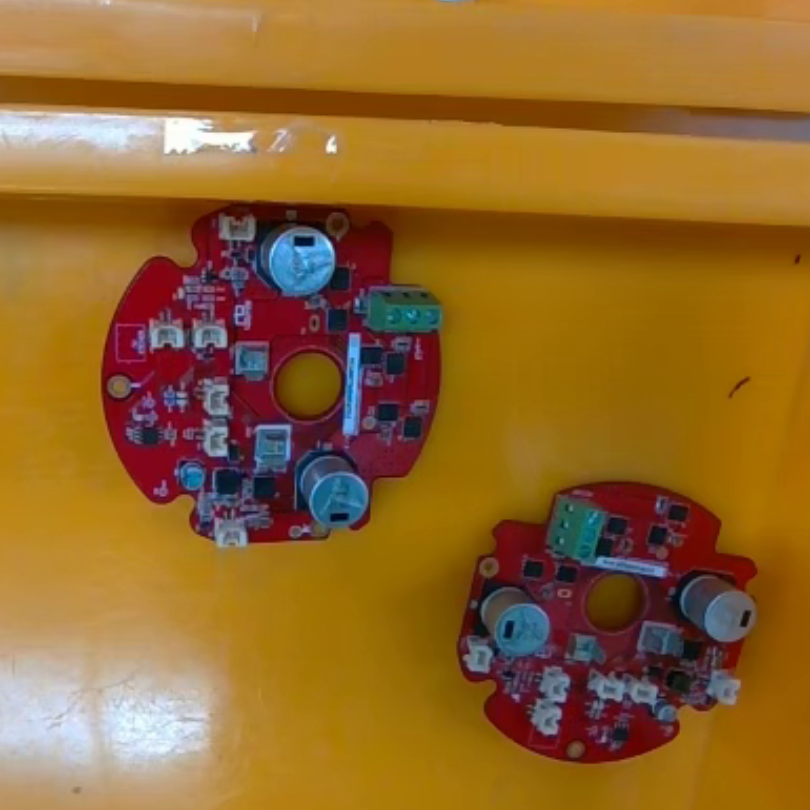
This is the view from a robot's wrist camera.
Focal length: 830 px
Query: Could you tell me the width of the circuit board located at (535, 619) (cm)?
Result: 8.7 cm.
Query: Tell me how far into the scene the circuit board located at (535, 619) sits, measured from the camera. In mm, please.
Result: 232 mm.
